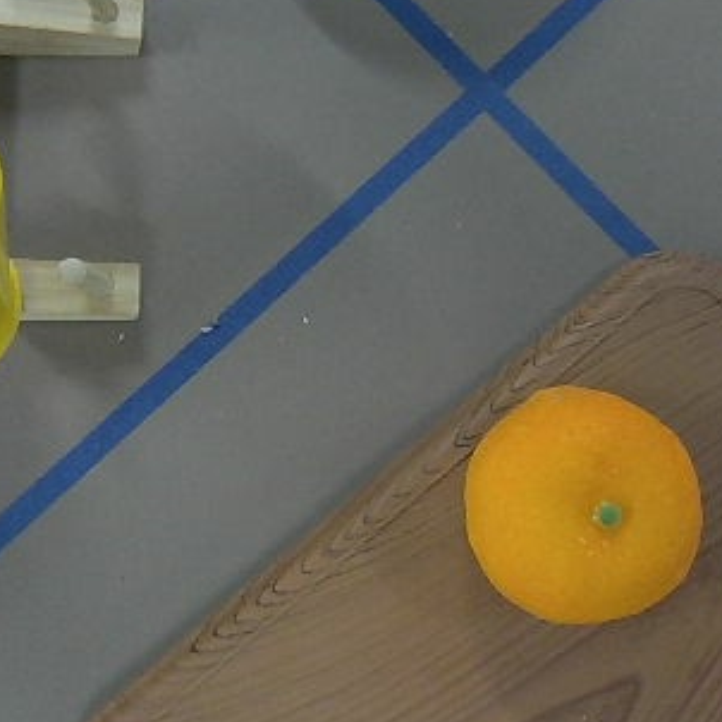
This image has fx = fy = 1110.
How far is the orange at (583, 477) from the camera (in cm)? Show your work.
Actual span ~ 7.1 cm
Opposite edges: (583, 388), (583, 622)
Span in pixels = 622 - 388 = 234 px
Distance from the camera = focal length * actual span / span in pixels = 1110 * 7.1 / 234 = 33.7 cm
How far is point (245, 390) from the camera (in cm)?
40.2
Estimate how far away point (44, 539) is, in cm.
39.6
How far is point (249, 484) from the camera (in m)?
0.40
